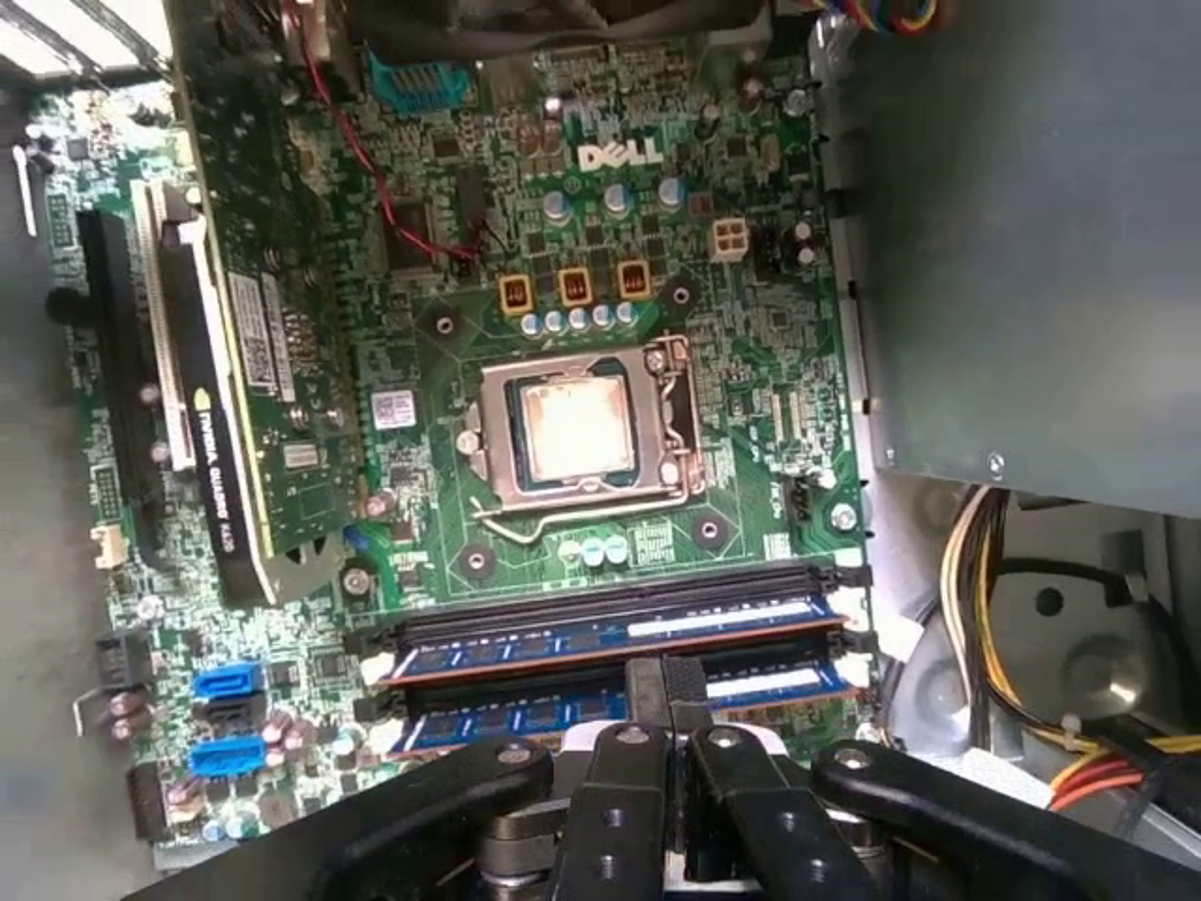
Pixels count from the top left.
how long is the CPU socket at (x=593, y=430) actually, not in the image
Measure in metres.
That's around 0.073 meters.
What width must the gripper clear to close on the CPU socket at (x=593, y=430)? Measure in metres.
roughly 0.052 meters
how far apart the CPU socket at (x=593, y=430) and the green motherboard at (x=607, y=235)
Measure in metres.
That's roughly 0.062 meters.
